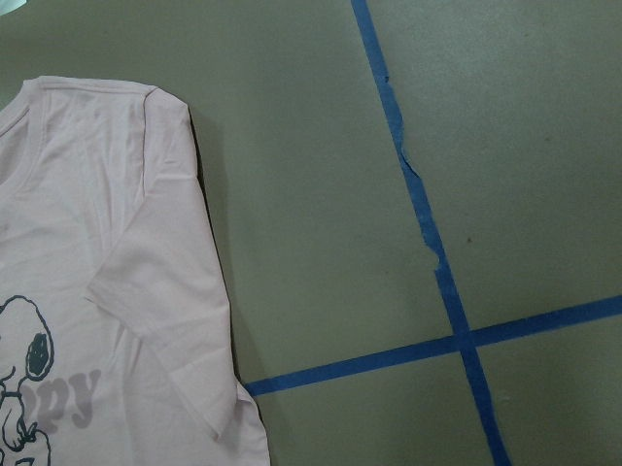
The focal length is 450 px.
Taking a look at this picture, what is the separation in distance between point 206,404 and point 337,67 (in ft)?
0.823

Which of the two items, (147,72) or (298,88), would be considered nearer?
(298,88)

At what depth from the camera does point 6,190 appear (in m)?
0.422

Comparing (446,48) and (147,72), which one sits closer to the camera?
(446,48)

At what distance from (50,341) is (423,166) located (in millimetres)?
344

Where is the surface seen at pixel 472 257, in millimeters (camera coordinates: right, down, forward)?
(98, 16, 275)

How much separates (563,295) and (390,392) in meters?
0.118

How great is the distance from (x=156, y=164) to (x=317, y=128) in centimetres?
13.8

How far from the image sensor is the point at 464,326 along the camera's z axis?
273mm

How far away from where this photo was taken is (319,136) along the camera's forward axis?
0.318 meters

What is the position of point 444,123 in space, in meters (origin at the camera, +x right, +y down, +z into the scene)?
(0.085, -0.069, 0.288)

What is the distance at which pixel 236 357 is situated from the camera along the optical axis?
0.327 metres

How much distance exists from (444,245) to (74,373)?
1.044 ft

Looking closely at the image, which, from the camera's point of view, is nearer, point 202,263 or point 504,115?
point 504,115

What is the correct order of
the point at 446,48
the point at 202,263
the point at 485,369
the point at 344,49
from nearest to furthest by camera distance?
the point at 485,369 → the point at 446,48 → the point at 344,49 → the point at 202,263

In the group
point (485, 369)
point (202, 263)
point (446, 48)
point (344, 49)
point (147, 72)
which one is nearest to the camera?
point (485, 369)

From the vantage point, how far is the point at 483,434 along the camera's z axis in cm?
26.4

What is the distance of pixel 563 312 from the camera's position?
10.07 inches

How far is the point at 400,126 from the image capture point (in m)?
0.298

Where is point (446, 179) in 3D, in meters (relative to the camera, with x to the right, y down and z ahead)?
(0.085, -0.033, 0.284)

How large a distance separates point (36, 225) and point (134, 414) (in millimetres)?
193

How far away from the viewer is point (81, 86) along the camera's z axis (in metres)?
0.401

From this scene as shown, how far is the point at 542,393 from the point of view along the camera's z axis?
0.256m
